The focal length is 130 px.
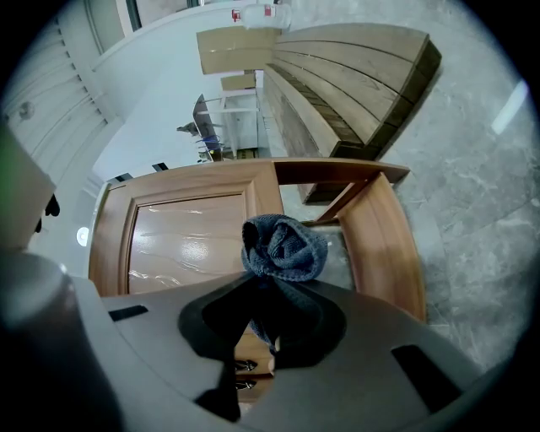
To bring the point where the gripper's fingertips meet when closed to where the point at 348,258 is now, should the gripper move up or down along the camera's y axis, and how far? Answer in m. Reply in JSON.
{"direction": "down", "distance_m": 0.149}

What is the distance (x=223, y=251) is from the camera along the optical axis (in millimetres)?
144

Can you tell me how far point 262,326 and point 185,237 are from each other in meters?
0.136

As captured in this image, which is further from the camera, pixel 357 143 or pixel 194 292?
pixel 357 143

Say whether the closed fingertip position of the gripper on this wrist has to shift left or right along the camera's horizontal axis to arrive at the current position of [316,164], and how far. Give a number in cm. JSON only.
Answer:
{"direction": "right", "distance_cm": 9.1}

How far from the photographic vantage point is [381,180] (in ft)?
0.782

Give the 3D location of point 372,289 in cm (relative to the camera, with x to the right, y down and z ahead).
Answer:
(29.5, 21.4, 27.5)

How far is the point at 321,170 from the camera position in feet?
0.725

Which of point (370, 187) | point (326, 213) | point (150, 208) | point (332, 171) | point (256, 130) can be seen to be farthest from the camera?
point (256, 130)

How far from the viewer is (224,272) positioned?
13.4 cm

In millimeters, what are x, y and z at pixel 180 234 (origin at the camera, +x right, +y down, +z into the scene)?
(-115, 25, 148)

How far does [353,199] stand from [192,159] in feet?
10.230

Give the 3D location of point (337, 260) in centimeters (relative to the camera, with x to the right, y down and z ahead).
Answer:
(30.5, 20.3, 51.7)

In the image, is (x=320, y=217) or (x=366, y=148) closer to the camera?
(x=366, y=148)

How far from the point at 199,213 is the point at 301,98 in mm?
607

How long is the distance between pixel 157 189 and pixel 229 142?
6.971ft

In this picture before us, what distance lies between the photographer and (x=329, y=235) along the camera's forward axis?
0.560 m

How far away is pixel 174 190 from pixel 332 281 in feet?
2.017

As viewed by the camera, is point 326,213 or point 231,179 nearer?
point 231,179

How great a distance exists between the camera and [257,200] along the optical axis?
6.41 inches

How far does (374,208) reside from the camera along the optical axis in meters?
0.273

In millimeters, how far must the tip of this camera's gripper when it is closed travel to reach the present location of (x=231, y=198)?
109

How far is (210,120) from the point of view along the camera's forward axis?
4.891ft

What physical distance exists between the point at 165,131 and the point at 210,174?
9.018ft

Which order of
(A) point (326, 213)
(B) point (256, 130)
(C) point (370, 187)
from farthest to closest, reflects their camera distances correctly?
1. (B) point (256, 130)
2. (A) point (326, 213)
3. (C) point (370, 187)

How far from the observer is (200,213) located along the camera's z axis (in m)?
0.161

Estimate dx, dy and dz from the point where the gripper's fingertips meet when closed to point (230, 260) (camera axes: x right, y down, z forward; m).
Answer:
(-0.037, 0.000, 0.034)
